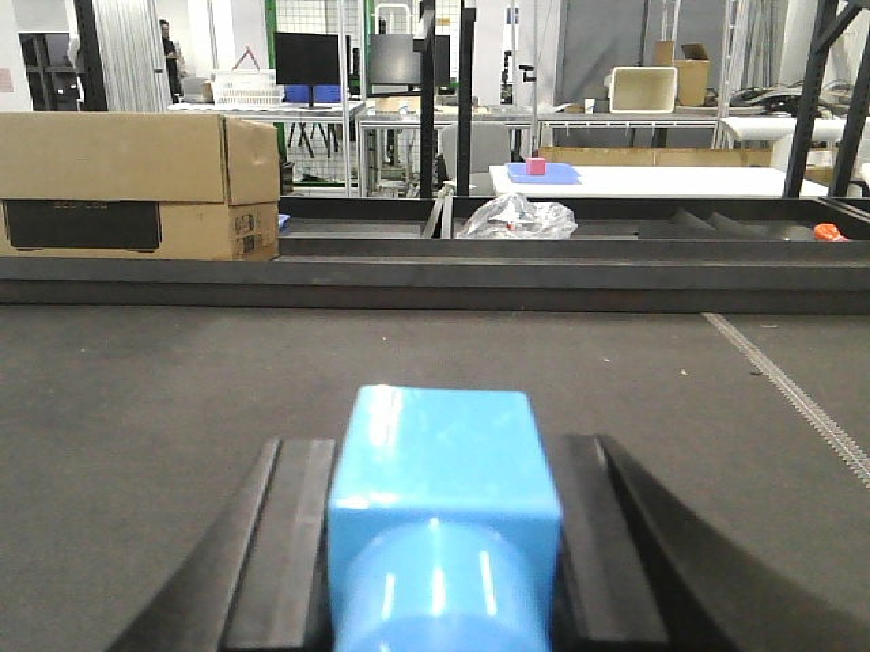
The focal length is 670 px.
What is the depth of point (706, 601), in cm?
7.0
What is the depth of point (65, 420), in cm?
72.6
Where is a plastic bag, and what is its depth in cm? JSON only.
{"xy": [506, 218], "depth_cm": 164.0}
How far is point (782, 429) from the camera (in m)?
0.710
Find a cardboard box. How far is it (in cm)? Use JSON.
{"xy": [95, 184], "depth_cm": 101.1}
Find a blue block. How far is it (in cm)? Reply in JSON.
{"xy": [445, 512], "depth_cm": 8.2}
